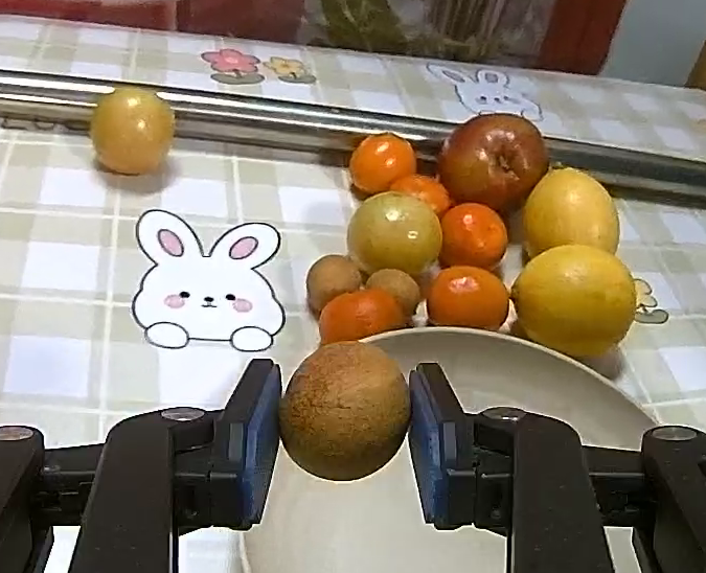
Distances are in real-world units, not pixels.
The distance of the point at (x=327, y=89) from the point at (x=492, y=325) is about 246 mm.
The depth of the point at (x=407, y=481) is 305 mm.
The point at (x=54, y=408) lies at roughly 294 mm from the camera.
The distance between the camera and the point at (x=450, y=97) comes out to 573 mm.
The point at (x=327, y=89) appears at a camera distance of 537 mm.
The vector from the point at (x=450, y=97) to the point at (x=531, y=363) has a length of 288 mm.
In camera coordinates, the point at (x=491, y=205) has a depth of 427 mm.
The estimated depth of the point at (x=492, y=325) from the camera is 368 mm.
